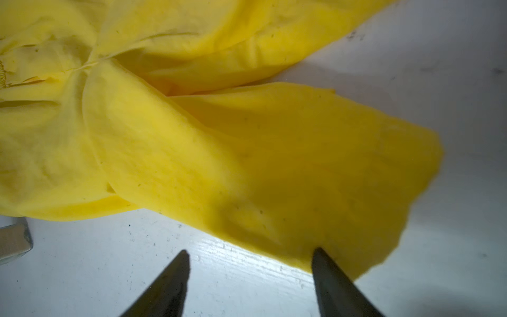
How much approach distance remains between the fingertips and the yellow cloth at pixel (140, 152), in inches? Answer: 1.8 inches
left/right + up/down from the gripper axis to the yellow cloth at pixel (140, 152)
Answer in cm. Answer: 7.4 centimeters to the left; 3.6 centimeters up
